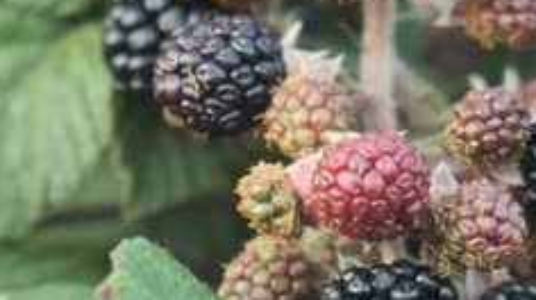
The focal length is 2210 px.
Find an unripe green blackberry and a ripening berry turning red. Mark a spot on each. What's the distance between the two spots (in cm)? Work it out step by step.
Unripe green blackberry: at (271, 285), depth ≈ 25.1 cm
Ripening berry turning red: at (371, 187), depth ≈ 24.0 cm
Offset across the image ≈ 1.6 cm
Depth offset = 25.1 - 24.0 = 1.1 cm
Straight-line distance = √(offset across the image² + depth offset²) = √(1.6² + 1.1²) = 1.9 cm
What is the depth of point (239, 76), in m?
0.26
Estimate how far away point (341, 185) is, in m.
0.24
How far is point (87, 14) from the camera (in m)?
0.31
